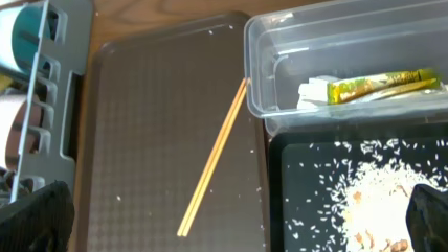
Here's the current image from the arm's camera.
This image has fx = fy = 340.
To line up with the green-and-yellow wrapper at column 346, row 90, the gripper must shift right.
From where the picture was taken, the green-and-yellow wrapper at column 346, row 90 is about seventeen inches away.
